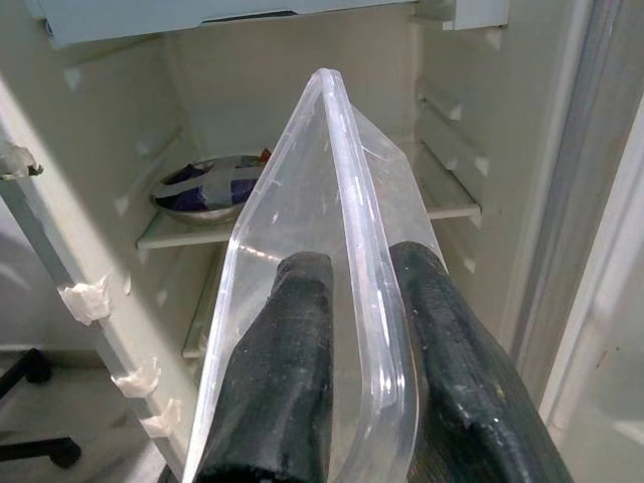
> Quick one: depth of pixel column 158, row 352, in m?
0.471 meters
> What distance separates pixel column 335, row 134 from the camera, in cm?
11.4 centimeters
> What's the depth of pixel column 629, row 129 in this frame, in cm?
23.8 centimeters
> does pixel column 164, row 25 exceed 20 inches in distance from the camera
No
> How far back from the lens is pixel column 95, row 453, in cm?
90.4 centimeters
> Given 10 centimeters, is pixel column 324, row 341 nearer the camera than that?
Yes
